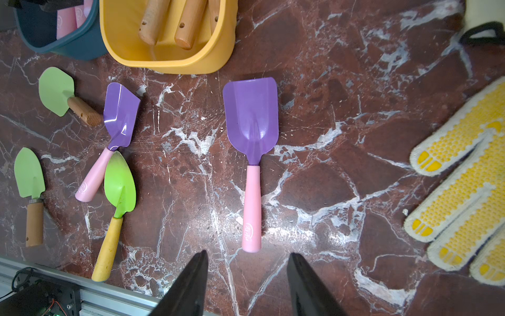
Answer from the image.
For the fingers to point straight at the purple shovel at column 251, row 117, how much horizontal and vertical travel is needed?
0.4 cm right and 3.0 cm up, roughly.
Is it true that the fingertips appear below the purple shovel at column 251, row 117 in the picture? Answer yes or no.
Yes.
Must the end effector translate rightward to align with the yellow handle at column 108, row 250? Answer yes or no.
no
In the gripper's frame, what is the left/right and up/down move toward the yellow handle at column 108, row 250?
Go 24.0 cm left and 17.9 cm down.
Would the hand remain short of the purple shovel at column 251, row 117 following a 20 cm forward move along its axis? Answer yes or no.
no
